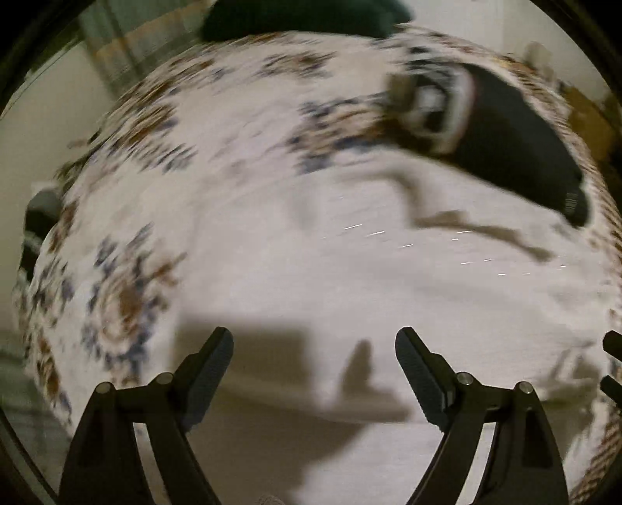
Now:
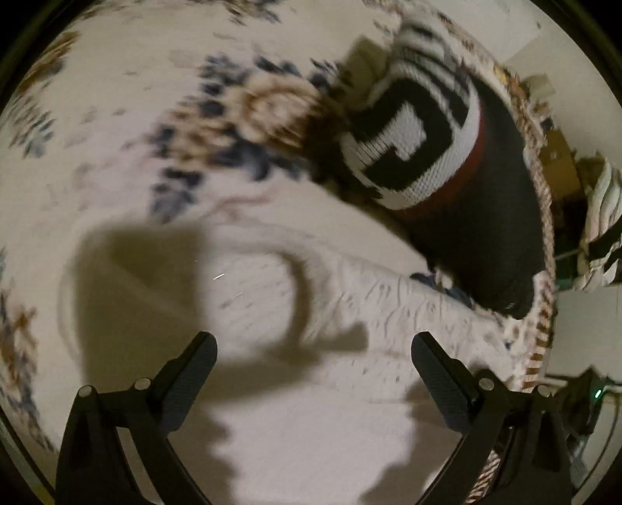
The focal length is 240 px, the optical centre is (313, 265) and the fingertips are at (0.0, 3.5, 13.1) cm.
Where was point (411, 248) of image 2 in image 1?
[478, 178]
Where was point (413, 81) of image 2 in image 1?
[420, 75]
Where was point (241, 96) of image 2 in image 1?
[335, 118]
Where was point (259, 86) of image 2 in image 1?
[344, 111]
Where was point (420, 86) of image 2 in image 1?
[427, 76]
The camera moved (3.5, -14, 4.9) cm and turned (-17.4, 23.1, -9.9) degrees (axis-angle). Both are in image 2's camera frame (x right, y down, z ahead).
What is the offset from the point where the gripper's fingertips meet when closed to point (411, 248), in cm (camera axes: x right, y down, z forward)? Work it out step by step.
In image 1: (478, 178)
Lens distortion: too large to triangulate
Depth ≈ 20.9 cm
Right of the camera ≈ 9.0 cm
Down from the camera ≈ -1.5 cm
From the fingertips = (right, down, depth) - fingertips = (9.0, -1.5, 20.9) - (0.0, 3.5, 13.1) = (9.0, -5.0, 7.8) cm
Between the fingers? no
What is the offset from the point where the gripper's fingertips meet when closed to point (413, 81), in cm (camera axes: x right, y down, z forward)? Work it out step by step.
In image 1: (420, 75)
Lens distortion: too large to triangulate
Depth ≈ 11.3 cm
Right of the camera ≈ 6.5 cm
Down from the camera ≈ -12.1 cm
From the fingertips = (right, down, depth) - fingertips = (6.5, -12.1, 11.3) - (0.0, 3.5, 13.1) = (6.5, -15.6, -1.8) cm
Between the fingers? no
